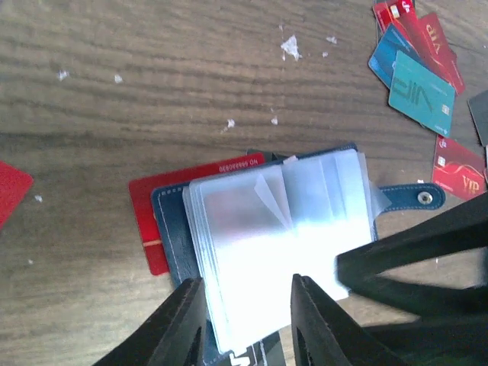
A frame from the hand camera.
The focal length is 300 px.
Projected onto the approach axis, the distance from the fingertips to the black card located at (475, 104) comes to 0.255 meters.
Laterally, the red VIP credit card located at (16, 182) lies away from the gripper tips by 0.108 meters left.
In this camera frame, the fingers aim at the red VIP credit card located at (16, 182) once they move up.
